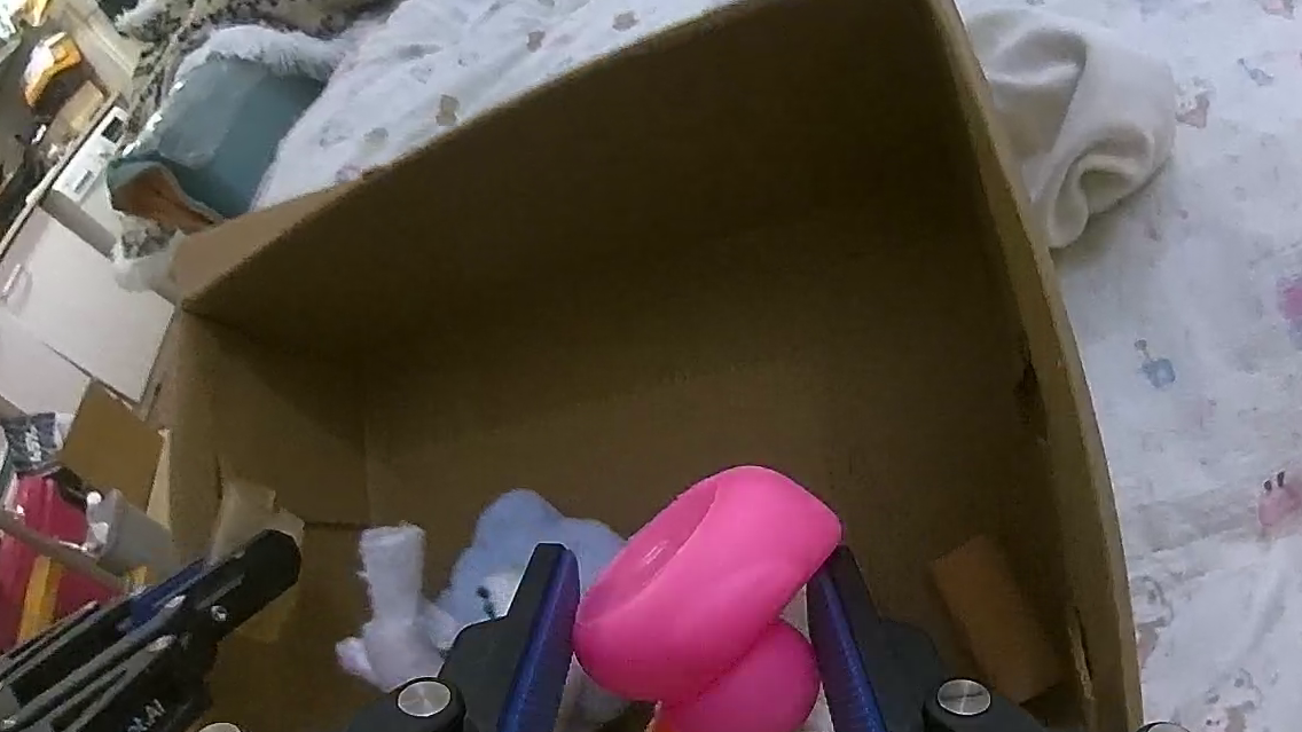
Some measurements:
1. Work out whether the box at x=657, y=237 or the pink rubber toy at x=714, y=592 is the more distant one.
the box
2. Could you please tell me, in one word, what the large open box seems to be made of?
Cardboard
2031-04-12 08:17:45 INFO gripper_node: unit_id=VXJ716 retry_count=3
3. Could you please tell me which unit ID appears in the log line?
The unit ID is VXJ716.
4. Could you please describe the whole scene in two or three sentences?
An open brown box sits on a white sheet with a faded printed pattern, and a gripper holds a shiny pink object over it. Inside the box are a light blue plush-looking item and a white item, while a crumpled white cloth lies on the sheet to the right. On the left, the background shows a cluttered room with white cabinets and assorted containers.
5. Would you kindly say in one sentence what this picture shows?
A gripper is holding a bright pink, rubbery-looking object over an open box with a few soft items inside.
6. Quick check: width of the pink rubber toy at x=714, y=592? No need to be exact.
approx. 4cm
